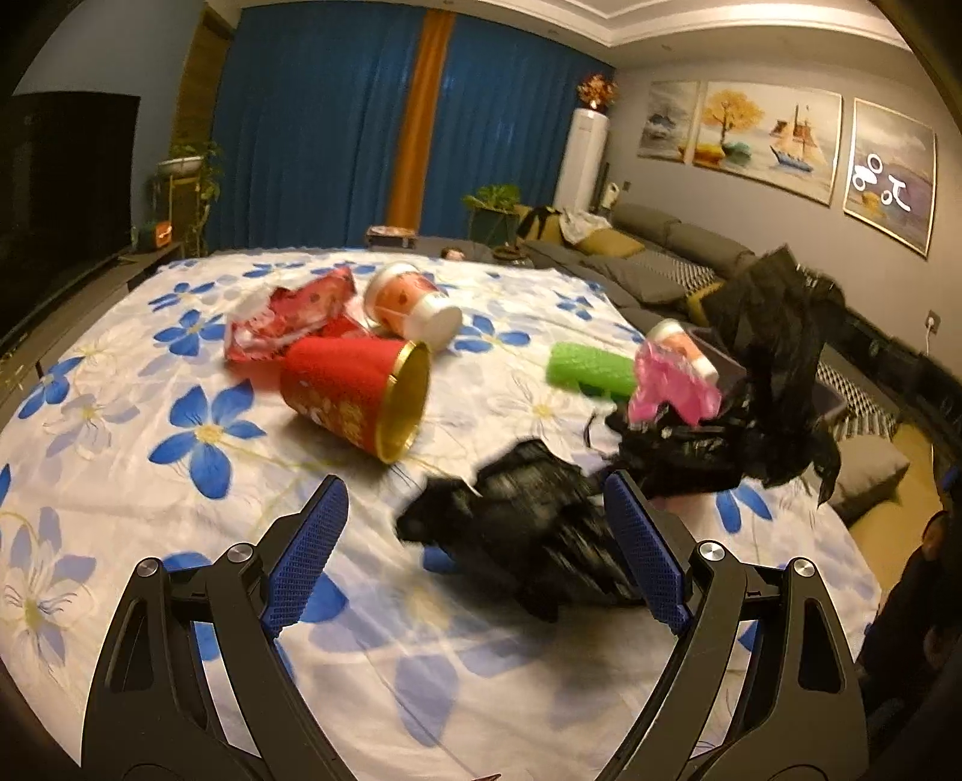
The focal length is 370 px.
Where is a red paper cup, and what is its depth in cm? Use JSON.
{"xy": [362, 388], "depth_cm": 19.3}
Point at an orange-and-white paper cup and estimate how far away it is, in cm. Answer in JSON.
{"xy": [402, 299], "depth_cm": 32.1}
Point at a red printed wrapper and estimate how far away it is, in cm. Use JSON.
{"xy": [265, 326], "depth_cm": 25.7}
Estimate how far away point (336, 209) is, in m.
2.75
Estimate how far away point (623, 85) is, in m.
2.50
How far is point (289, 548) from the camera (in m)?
0.07
